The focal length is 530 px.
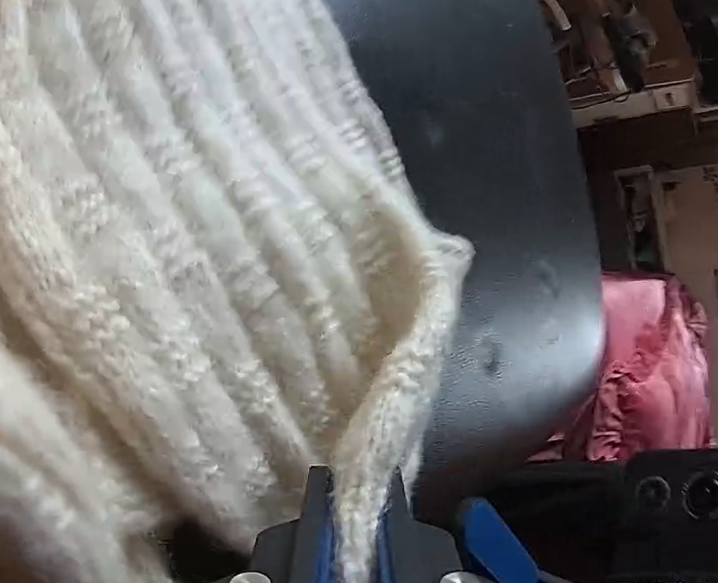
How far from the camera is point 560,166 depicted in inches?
20.51

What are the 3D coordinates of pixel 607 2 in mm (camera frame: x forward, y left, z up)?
(1289, -735, 879)

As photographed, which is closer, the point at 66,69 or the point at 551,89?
the point at 66,69

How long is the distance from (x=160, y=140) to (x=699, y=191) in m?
3.026

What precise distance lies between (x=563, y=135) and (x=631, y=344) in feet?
2.318

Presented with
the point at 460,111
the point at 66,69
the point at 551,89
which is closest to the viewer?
the point at 66,69

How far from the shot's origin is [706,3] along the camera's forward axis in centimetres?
178.0

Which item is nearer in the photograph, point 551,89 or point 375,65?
point 375,65

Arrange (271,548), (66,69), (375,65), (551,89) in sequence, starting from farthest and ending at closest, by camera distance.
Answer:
(551,89) → (375,65) → (66,69) → (271,548)

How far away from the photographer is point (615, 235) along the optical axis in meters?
2.586

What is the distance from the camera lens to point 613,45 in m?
1.464

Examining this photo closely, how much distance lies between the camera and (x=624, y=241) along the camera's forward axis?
2560 mm

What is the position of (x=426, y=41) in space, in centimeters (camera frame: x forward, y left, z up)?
(31.8, -4.4, 16.4)

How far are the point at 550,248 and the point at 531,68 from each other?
0.200 m

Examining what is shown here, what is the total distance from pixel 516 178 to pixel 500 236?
7.3 centimetres

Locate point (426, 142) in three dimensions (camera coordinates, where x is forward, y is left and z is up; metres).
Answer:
(0.295, -0.039, 0.086)

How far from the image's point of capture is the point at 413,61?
30.0 cm

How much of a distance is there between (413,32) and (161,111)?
0.217 metres

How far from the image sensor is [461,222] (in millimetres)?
315

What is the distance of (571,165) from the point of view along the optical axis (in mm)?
560

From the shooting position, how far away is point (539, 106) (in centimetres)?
49.7

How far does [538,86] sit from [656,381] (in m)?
0.855

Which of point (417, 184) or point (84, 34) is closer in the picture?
point (84, 34)
